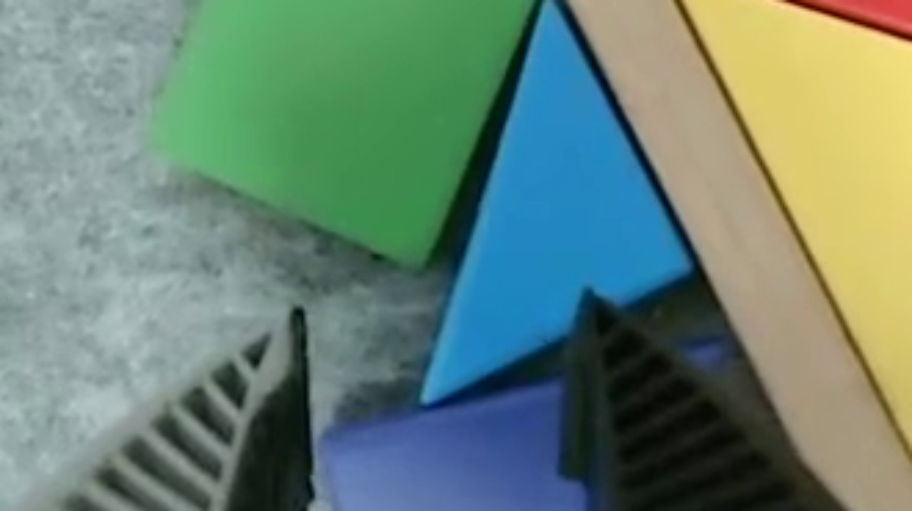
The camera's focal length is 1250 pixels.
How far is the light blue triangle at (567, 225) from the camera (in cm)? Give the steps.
True size ~ 2.5 cm
Endpoints: (478, 198), (690, 263)
Size in pixels = sqrt((690 - 478)**2 + (263 - 198)**2) = 222 px
Depth = focal length * true size / size in pixels = 1250 * 2.5 / 222 = 14.1 cm
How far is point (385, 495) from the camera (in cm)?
14.1
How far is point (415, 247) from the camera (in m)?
0.14
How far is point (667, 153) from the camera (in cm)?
13.9
